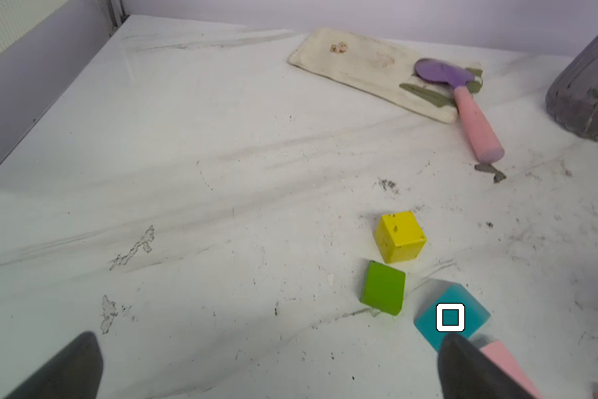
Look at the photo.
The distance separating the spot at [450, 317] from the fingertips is 21.1 cm.
